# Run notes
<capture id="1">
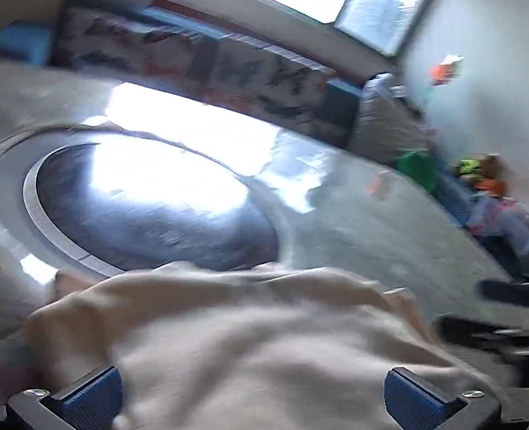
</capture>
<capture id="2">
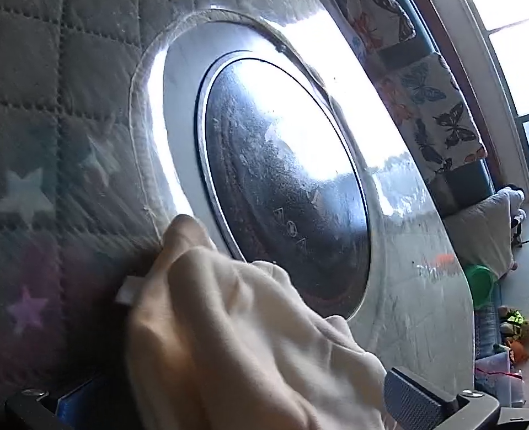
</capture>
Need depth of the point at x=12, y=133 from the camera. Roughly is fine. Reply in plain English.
Approximately 5 inches.
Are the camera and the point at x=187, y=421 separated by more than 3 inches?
yep
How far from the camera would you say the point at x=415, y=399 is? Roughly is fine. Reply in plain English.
The point at x=415, y=399 sits about 4 inches away.
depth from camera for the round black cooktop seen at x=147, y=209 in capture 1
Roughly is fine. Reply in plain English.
Somewhere near 12 inches.
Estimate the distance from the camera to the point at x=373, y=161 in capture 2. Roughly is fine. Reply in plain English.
It's 19 inches away.
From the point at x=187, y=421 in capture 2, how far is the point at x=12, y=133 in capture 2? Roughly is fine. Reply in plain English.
My estimate is 5 inches.
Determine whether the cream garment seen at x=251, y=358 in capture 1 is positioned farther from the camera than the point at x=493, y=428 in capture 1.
yep
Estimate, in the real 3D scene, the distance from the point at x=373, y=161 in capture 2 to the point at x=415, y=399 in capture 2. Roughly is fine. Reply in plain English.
Just about 16 inches.
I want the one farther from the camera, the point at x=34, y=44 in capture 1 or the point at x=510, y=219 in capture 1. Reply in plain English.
The point at x=510, y=219 in capture 1.
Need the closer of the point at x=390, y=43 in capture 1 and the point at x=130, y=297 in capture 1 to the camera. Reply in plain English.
The point at x=130, y=297 in capture 1 is closer to the camera.
